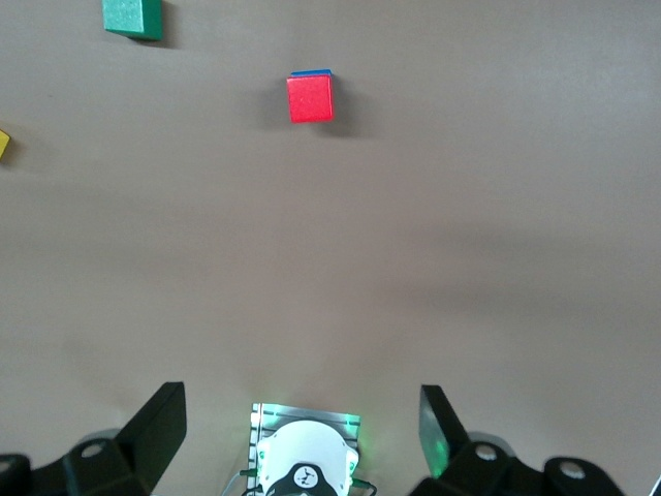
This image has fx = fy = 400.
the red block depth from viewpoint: 18.1 inches
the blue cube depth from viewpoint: 19.0 inches
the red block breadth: 2.0 inches
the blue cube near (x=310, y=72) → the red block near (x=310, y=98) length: 1.9 inches
